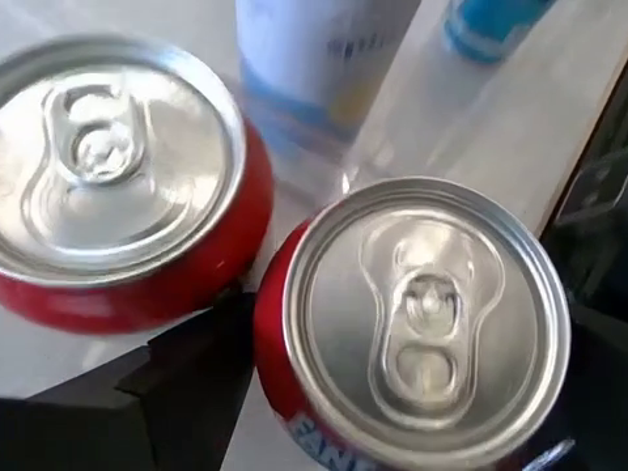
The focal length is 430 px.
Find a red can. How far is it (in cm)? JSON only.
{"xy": [107, 175], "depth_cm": 8.1}
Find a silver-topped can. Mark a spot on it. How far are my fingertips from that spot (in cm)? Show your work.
Where the fingertips would meet: at (402, 313), depth ≈ 11.0 cm
Silver-topped can: at (414, 313), depth ≈ 7.7 cm
Ahead = object depth − fingertip depth = 7.7 − 11.0 = -3.3 cm
Right of the fingertips ≈ -0.1 cm
Down from the fingertips ≈ -0.6 cm
Straight-line distance = √(ahead² + right² + down²) = √((-3.3)² + (-0.1)² + (-0.6)²) = 3.4 cm
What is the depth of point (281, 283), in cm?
8.1
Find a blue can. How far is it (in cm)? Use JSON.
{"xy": [488, 25], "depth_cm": 24.0}
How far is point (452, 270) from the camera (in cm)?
8.0
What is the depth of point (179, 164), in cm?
8.7
